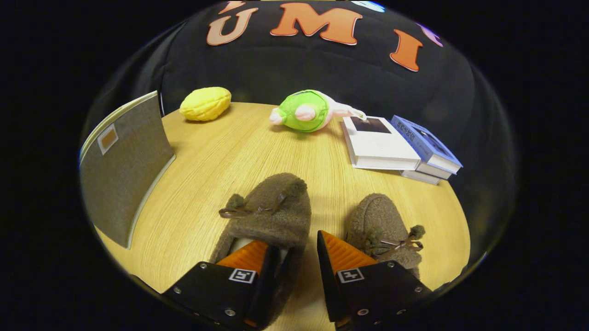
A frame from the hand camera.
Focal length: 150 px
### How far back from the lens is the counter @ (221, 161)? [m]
0.268 m.

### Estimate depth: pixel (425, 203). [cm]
24.6 cm.

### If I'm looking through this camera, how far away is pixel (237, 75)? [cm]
50.5 cm.

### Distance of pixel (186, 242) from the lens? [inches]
5.4 in.

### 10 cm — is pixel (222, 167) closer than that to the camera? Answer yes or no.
No.

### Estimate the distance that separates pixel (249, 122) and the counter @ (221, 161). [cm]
19.0 cm.

